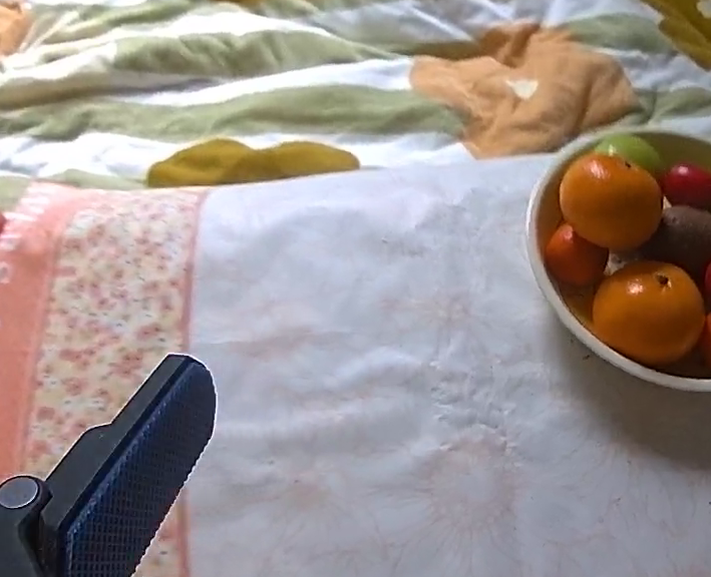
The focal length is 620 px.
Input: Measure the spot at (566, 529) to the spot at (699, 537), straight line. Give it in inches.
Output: The distance is about 2.8 in.
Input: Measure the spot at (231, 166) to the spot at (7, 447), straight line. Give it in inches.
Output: The distance is about 17.1 in.
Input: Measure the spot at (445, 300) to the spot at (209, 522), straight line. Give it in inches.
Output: The distance is about 7.4 in.
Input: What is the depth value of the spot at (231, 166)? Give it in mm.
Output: It's roughly 687 mm from the lens.
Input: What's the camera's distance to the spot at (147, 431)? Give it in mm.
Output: About 98 mm.
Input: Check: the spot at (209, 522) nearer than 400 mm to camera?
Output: Yes
